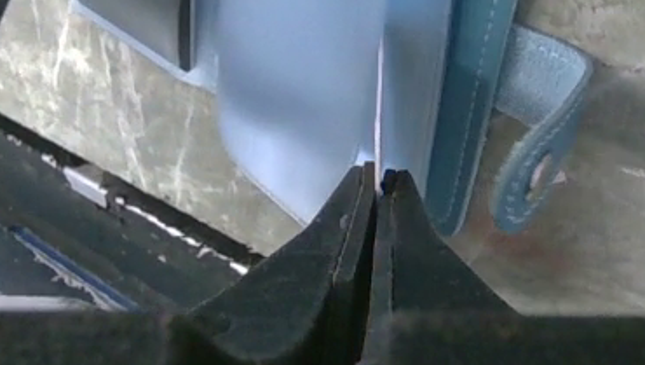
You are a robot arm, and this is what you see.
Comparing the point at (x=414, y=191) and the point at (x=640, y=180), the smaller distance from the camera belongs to the point at (x=414, y=191).
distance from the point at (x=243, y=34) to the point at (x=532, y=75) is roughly 8.0 centimeters
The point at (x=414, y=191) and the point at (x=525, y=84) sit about 4.7 centimeters from each other.
